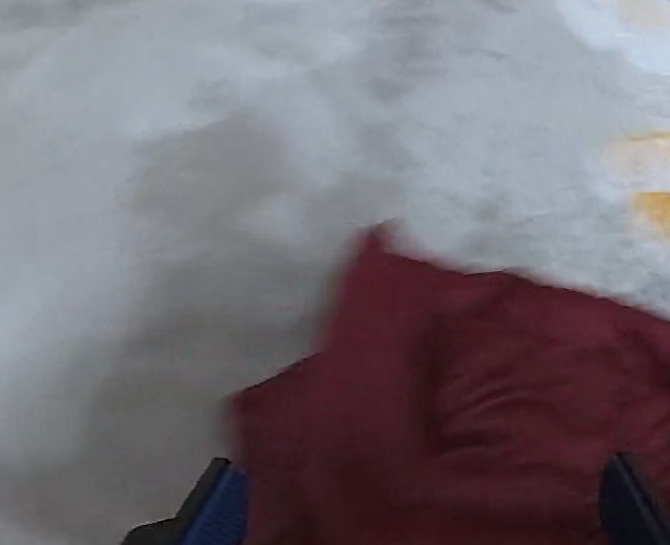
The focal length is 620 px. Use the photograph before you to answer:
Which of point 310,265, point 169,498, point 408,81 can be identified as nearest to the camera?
point 169,498

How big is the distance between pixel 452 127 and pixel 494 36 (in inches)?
3.08

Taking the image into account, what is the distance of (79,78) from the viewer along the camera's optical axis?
0.26m

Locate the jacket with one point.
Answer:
[522,449]

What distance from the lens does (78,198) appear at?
0.23 meters

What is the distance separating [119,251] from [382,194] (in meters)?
0.10

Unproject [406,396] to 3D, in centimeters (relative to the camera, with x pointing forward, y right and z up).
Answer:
(16.9, 2.0, -3.4)

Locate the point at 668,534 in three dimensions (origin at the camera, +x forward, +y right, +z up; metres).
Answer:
(0.077, 0.049, -0.039)

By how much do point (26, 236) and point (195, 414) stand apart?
96mm

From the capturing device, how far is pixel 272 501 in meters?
0.16

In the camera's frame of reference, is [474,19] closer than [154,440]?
No

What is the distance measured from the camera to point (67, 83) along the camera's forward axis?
25.4 centimetres

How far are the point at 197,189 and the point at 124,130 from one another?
0.04 metres

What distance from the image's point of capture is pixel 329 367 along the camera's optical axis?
0.574 ft

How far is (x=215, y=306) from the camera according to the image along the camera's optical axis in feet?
0.69

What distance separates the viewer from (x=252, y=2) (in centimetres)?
29.4

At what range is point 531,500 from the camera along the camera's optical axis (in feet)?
0.49
